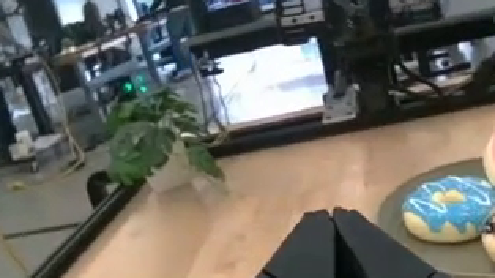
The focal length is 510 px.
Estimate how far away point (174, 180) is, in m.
0.710
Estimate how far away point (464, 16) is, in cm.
104.5
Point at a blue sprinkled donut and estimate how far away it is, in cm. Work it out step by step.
Location: (448, 207)
Opposite edges: (402, 210), (491, 210)
Size in the image = 491 - 402 = 89 px
True size ≈ 7.1 cm
Distance from the camera = focal length × true size / size in the image = 510 × 7.1 / 89 = 40.7 cm
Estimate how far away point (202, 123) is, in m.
0.743
